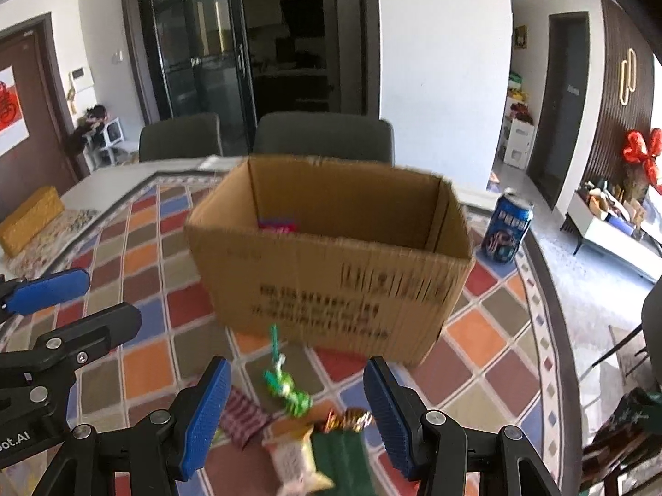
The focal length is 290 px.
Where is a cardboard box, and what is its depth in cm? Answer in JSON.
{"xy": [330, 263], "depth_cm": 19.9}
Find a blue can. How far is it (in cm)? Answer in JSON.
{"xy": [506, 231], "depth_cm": 32.6}
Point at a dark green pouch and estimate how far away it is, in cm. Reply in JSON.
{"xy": [346, 472], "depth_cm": 20.2}
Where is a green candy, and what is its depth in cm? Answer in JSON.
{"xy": [286, 385], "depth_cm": 23.1}
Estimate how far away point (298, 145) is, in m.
0.666
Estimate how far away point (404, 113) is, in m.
1.064
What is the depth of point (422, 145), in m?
1.149
